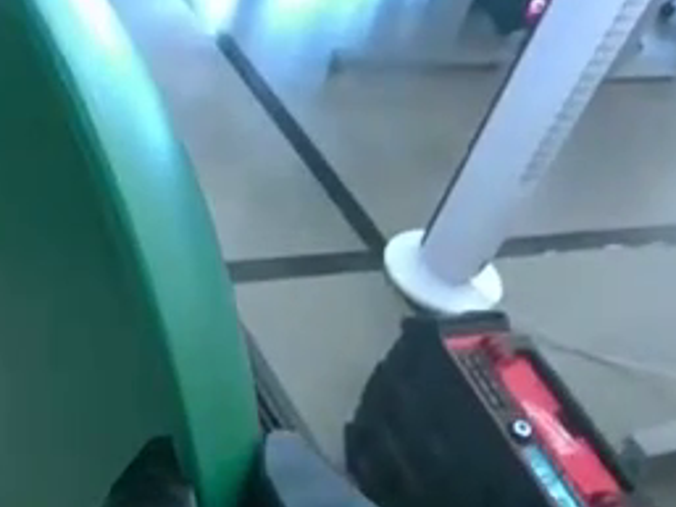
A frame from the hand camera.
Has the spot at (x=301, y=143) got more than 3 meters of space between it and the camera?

no

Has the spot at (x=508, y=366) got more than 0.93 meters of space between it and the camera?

yes

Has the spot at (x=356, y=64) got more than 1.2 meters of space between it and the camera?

yes

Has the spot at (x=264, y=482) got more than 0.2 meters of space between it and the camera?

no

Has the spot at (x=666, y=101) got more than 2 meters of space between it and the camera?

yes

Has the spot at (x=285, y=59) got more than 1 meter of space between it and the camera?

yes

